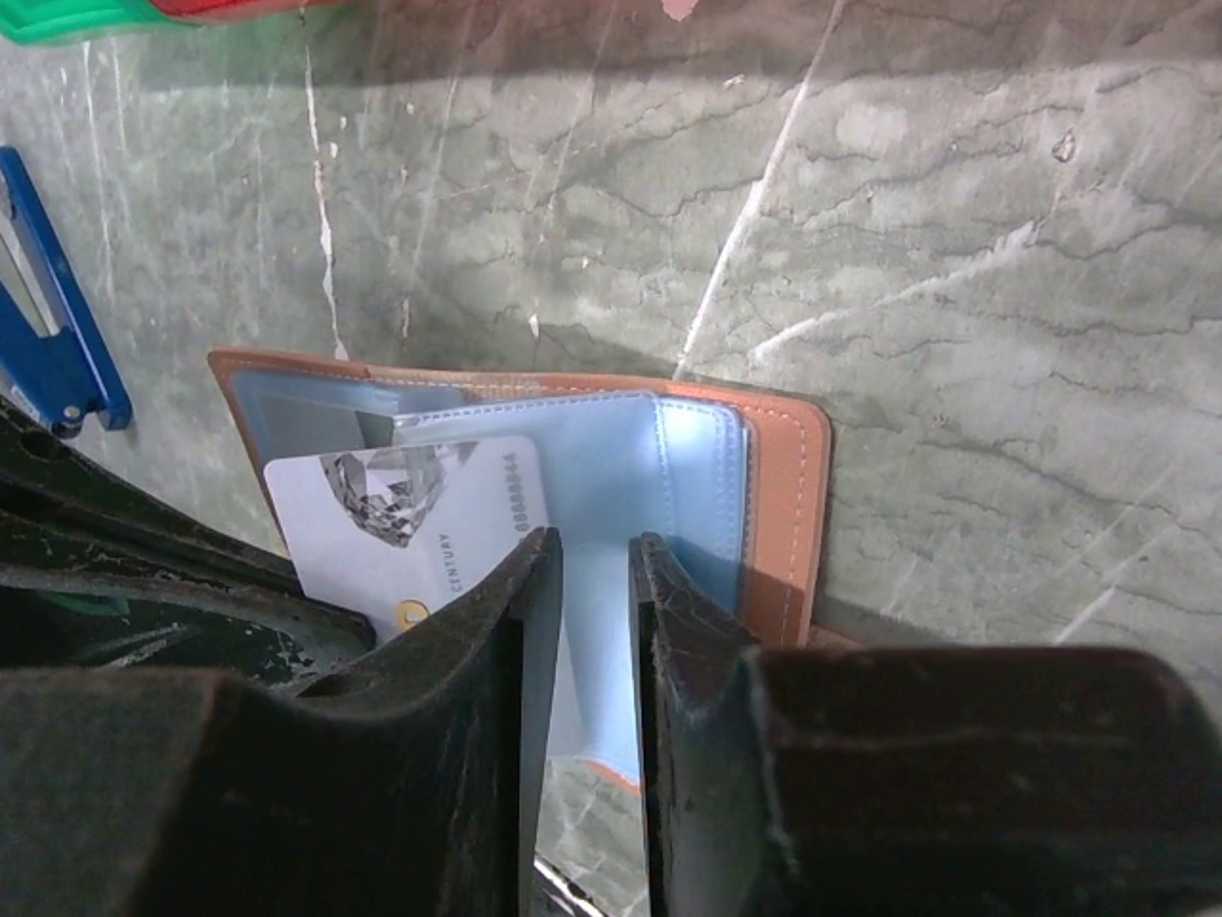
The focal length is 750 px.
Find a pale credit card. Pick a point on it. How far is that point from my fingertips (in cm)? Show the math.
Where the fingertips would meet: at (609, 538), depth ≈ 14.9 cm
Pale credit card: at (392, 530), depth ≈ 15.0 cm
Ahead = object depth - fingertip depth = 15.0 - 14.9 = 0.1 cm
Right of the fingertips ≈ -4.4 cm
Down from the fingertips ≈ -0.1 cm
Total distance = √(ahead² + right² + down²) = √(0.1² + (-4.4)² + (-0.1)²) = 4.4 cm
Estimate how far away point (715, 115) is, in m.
0.121
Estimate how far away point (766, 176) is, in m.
0.118
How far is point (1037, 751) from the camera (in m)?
0.031
